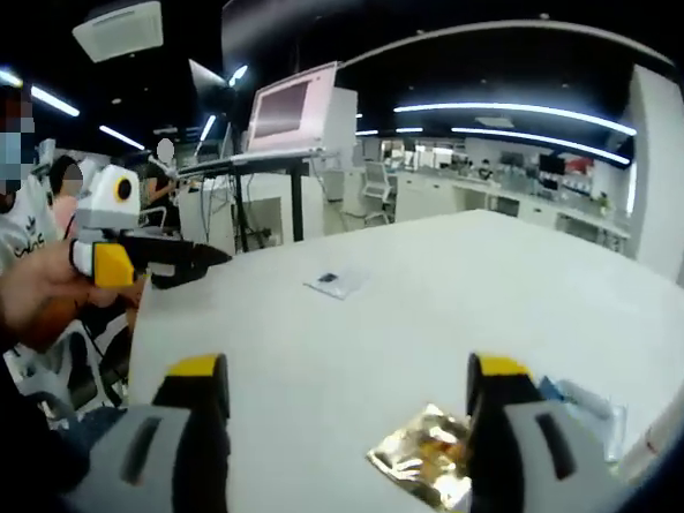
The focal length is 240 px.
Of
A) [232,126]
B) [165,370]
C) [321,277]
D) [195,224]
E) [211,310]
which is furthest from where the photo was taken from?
[195,224]

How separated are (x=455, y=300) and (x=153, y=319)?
0.373 m

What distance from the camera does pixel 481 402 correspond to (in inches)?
2.61

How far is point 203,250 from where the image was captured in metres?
0.236

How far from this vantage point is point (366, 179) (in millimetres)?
3416

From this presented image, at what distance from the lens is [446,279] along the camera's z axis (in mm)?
334

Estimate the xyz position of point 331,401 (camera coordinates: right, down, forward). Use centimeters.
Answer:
(-0.8, 10.6, 15.4)

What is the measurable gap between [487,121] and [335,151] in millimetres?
3322

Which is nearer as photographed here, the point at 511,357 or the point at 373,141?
the point at 511,357

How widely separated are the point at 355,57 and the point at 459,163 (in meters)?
2.925

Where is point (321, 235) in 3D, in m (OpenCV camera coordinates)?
(-0.185, -0.185, 2.153)

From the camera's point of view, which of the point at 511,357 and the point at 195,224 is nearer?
the point at 511,357

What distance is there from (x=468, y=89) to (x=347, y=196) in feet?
9.955

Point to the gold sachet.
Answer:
(421,454)

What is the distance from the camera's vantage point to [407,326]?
0.776 ft

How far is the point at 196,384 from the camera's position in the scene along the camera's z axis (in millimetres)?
70

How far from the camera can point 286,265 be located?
0.376 metres

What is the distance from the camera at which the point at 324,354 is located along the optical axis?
20.2cm
